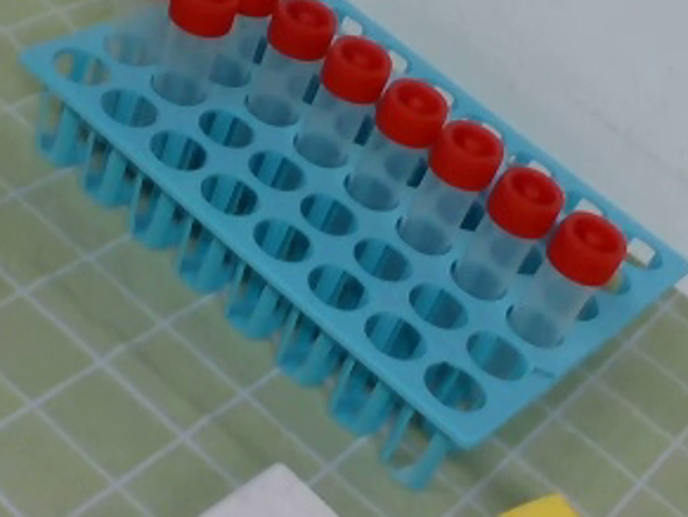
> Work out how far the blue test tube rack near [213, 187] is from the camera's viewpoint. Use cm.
Estimated at 63.9 cm.
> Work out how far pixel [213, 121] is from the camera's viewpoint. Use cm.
Estimated at 66.8 cm.
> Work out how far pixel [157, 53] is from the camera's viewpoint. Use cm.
Estimated at 67.6 cm.
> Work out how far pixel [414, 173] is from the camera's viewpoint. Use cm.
Estimated at 65.1 cm.
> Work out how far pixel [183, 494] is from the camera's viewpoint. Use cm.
Estimated at 56.0 cm.
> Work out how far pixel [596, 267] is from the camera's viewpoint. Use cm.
Estimated at 58.6 cm.
